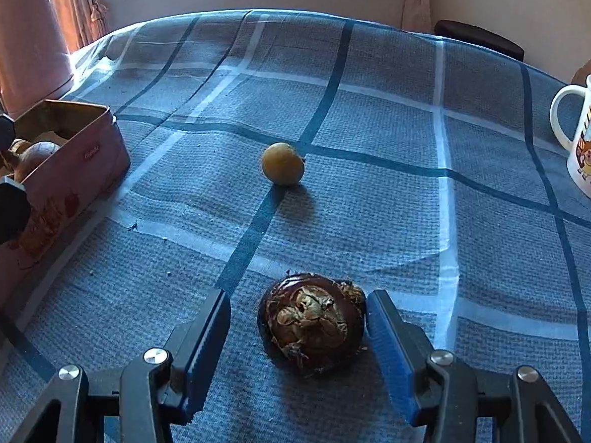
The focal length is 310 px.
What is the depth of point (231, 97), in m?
0.265
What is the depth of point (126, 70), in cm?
34.0
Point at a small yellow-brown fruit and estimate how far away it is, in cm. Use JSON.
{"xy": [282, 164], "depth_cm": 18.1}
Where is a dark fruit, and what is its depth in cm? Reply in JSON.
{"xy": [311, 325], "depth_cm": 10.7}
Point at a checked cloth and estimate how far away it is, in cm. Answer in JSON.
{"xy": [393, 197], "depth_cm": 18.5}
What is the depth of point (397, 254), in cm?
15.6
